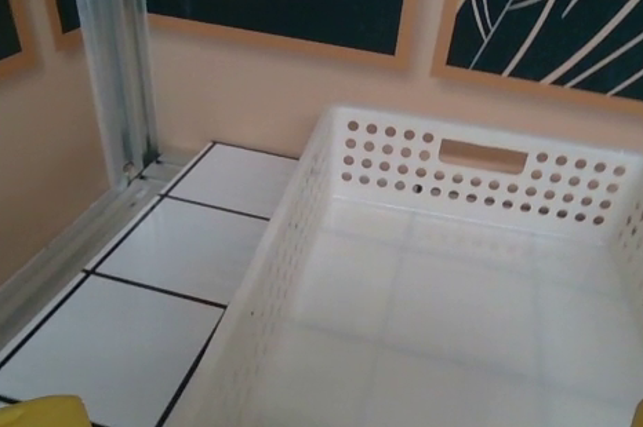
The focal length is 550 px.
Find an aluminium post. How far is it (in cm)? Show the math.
Location: (106, 30)
Edges: (84, 42), (146, 31)
Size in pixels = sqrt((146 - 84)^2 + (42 - 31)^2) = 63 px
True size: about 5.1 cm
Distance from the camera = focal length * true size / size in pixels = 550 * 5.1 / 63 = 44.5 cm
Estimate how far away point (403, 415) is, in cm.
29.8
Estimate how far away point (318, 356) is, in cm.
32.5
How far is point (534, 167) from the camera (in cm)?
42.4
